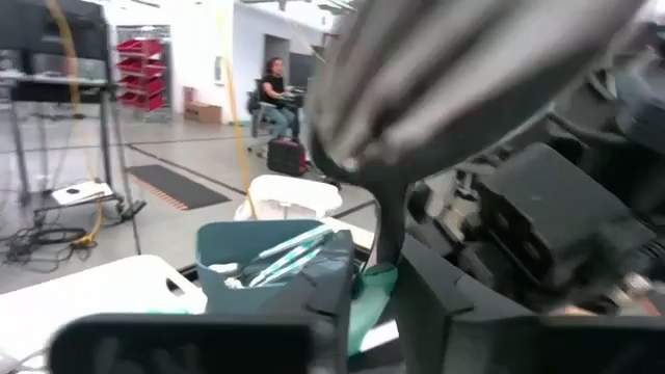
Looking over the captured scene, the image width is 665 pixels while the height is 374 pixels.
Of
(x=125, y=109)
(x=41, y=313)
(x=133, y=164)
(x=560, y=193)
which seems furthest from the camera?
(x=125, y=109)

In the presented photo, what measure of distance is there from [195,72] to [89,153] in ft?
8.890

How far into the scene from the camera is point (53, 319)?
33.9 centimetres

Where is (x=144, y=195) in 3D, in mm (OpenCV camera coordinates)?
(-1684, 53, 2960)

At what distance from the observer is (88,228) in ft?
7.402

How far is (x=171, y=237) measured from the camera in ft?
7.701

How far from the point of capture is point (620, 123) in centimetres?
15.1

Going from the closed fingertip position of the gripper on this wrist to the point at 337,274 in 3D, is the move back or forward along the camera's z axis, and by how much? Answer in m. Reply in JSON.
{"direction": "back", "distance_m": 0.036}

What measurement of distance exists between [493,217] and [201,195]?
326.3 cm

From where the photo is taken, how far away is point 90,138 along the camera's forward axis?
3.167m

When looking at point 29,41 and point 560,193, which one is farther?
point 29,41

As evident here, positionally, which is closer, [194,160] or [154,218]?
[154,218]

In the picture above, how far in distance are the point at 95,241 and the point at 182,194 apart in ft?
3.210

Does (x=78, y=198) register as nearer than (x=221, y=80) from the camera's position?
Yes

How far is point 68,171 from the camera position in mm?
2713

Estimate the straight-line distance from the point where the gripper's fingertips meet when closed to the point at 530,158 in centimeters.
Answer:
8.4

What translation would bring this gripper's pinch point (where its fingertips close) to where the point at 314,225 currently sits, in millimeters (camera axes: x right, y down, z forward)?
(-46, 42, 459)

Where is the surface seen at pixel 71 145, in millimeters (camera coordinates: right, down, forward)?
(-2472, -411, 3116)

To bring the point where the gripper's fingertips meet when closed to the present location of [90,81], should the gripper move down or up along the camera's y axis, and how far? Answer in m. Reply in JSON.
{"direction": "up", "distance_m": 0.702}

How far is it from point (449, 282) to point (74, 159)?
373.4cm

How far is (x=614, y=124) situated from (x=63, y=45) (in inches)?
103.36

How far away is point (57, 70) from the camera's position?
196.3cm

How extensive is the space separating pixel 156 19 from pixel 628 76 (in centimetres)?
605.1

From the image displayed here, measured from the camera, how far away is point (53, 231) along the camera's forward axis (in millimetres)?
2114

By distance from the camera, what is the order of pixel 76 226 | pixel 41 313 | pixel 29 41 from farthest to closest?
pixel 76 226
pixel 29 41
pixel 41 313

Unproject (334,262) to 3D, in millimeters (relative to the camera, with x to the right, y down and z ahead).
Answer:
(0, 17, 80)

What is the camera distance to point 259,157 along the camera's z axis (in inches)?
168.35
